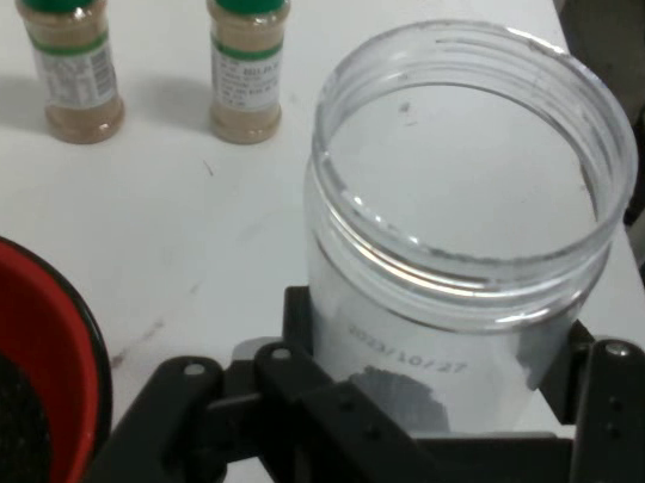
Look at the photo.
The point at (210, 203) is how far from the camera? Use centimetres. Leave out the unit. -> 34.5
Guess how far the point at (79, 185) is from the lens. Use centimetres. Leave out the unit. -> 34.3
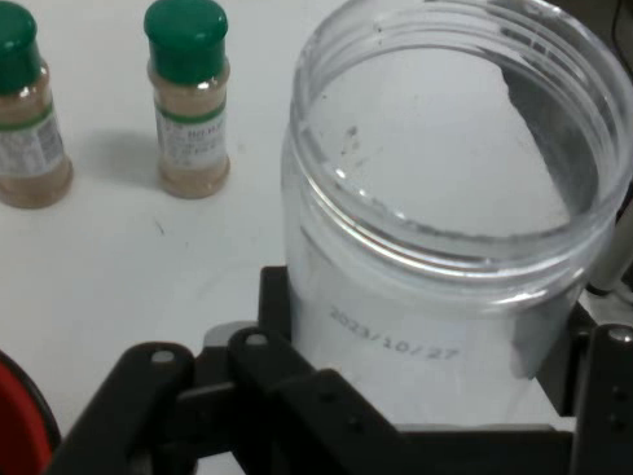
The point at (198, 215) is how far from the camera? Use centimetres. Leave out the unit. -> 39.4
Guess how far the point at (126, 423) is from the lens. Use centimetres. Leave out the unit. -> 11.8
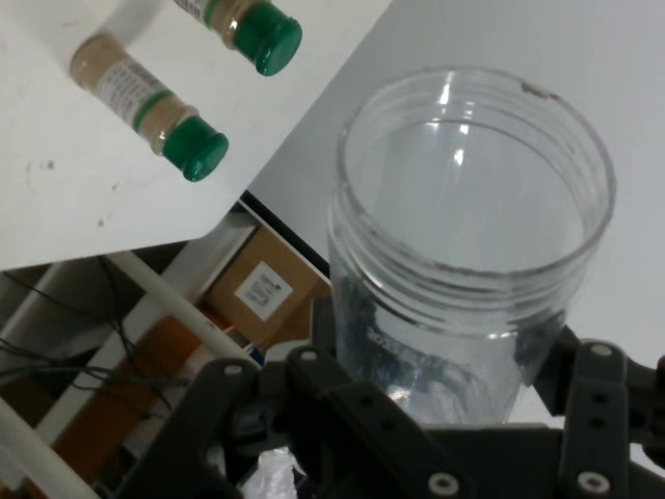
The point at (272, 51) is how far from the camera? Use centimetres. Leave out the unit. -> 35.2
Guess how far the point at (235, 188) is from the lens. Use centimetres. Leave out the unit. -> 78.9
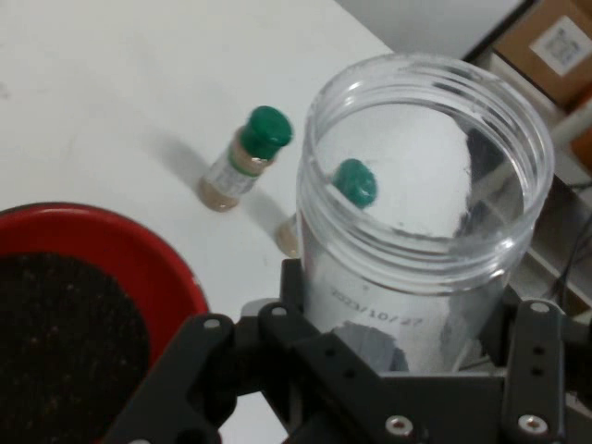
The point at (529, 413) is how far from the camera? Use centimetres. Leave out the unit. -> 10.0
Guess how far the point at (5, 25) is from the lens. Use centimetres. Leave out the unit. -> 45.1
